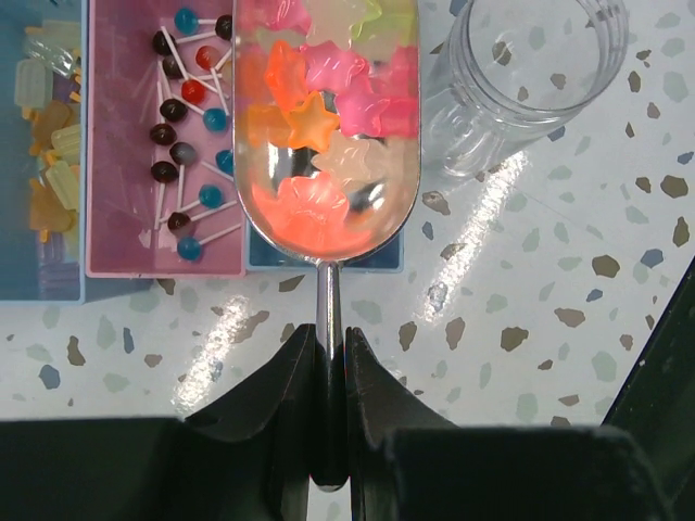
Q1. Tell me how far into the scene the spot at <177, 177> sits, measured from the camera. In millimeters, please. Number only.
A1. 259

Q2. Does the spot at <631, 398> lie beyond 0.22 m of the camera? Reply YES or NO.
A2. YES.

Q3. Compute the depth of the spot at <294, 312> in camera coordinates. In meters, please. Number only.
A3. 0.270

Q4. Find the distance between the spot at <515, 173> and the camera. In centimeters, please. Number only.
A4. 27.4

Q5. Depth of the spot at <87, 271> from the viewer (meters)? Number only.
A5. 0.192

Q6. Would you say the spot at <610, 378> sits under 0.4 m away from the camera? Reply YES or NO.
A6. YES.

